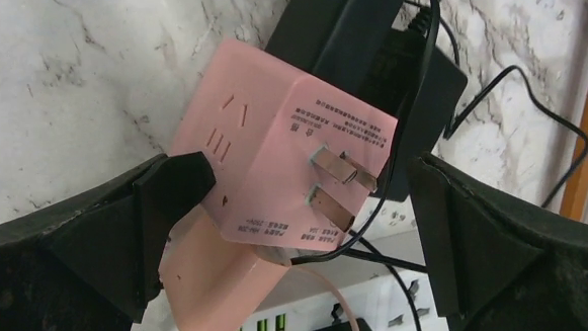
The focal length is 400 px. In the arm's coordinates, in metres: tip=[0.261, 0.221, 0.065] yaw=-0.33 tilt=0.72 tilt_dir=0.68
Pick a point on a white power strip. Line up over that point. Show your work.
White power strip: at (378, 309)
Spot straight below the gripper: (296, 163)
Offset right in the image ≈ 0.056 m
Offset up in the image ≈ -0.109 m
Image right, in the arm's axes = (cos(yaw), sin(yaw)) = (cos(-0.33), sin(-0.33)) = (0.946, -0.324)
Image up, in the arm's axes = (-sin(yaw), cos(yaw)) = (0.324, 0.946)
Move = offset right · image right + offset up · image up = 0.056 · (0.946, -0.324) + (-0.109) · (0.324, 0.946) = (0.018, -0.121) m
New position = tip + move = (0.261, 0.221) + (0.018, -0.121) = (0.279, 0.100) m
Length of the move = √(0.018² + (-0.121)²) = 0.122 m
Lined up before moving (within 0.02 m)? 0.122 ≥ 0.02, so no
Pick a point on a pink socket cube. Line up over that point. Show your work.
Pink socket cube: at (278, 139)
Spot straight below the gripper: (296, 163)
Offset right in the image ≈ -0.014 m
Offset up in the image ≈ 0.019 m
Image right, in the arm's axes = (cos(yaw), sin(yaw)) = (cos(-0.33), sin(-0.33)) = (0.946, -0.324)
Image up, in the arm's axes = (-sin(yaw), cos(yaw)) = (0.324, 0.946)
Move = offset right · image right + offset up · image up = -0.014 · (0.946, -0.324) + 0.019 · (0.324, 0.946) = (-0.007, 0.023) m
New position = tip + move = (0.261, 0.221) + (-0.007, 0.023) = (0.254, 0.244) m
Length of the move = √((-0.007)² + 0.023²) = 0.024 m
Lined up before moving (within 0.02 m)? 0.024 ≥ 0.02, so no
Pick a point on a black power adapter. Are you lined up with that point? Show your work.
Black power adapter: at (359, 37)
Spot straight below the gripper: (296, 163)
Offset right in the image ≈ 0.025 m
Offset up in the image ≈ 0.045 m
Image right, in the arm's axes = (cos(yaw), sin(yaw)) = (cos(-0.33), sin(-0.33)) = (0.946, -0.324)
Image up, in the arm's axes = (-sin(yaw), cos(yaw)) = (0.324, 0.946)
Move = offset right · image right + offset up · image up = 0.025 · (0.946, -0.324) + 0.045 · (0.324, 0.946) = (0.038, 0.034) m
New position = tip + move = (0.261, 0.221) + (0.038, 0.034) = (0.299, 0.255) m
Length of the move = √(0.038² + 0.034²) = 0.051 m
Lined up (within 0.02 m)? 0.051 ≥ 0.02, so no
